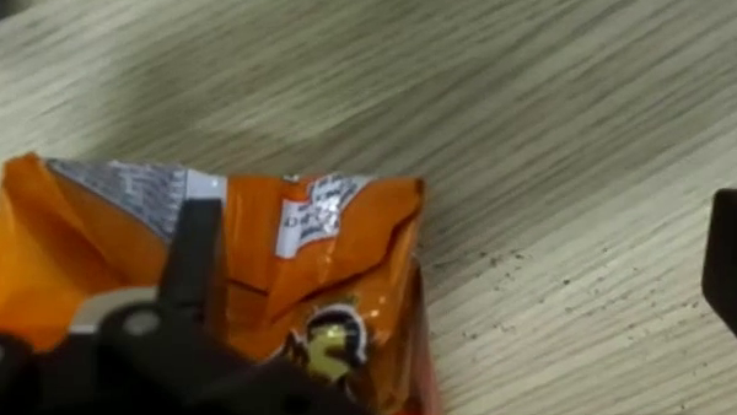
Of the spot at column 672, row 404 and the spot at column 374, row 42, the one in front from the camera's view is the spot at column 374, row 42.
The distance between the lens and the spot at column 573, row 404 is 24 cm.
In this image, the depth of the spot at column 130, row 19 is roughly 20 cm.
Along the optical axis, the spot at column 666, row 77 is offset behind the spot at column 724, row 240 by 5 cm.
The camera depth at the spot at column 657, row 360 is 23 cm.
